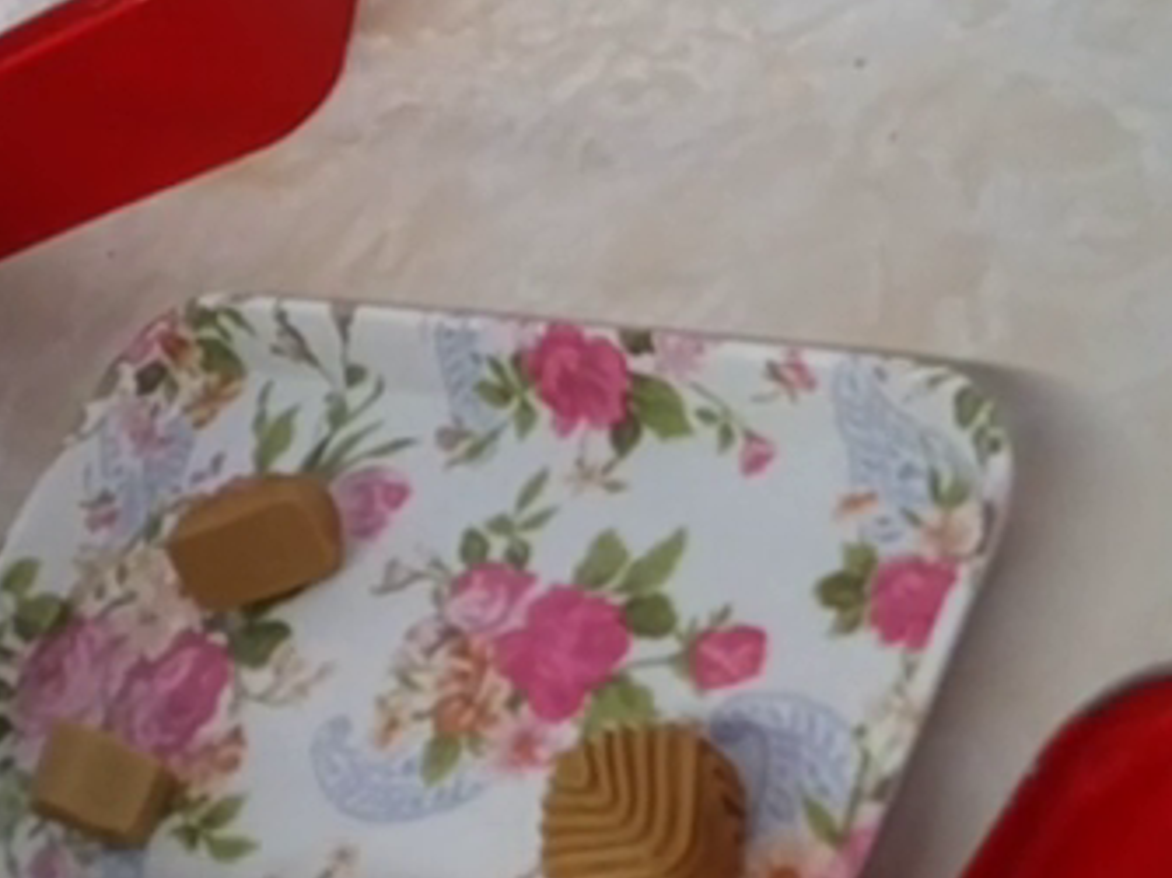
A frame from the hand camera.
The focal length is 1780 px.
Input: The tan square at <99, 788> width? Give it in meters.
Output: 0.017
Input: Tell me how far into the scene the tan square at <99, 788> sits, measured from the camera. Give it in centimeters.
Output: 30.8
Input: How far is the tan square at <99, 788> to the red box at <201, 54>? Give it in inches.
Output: 7.6
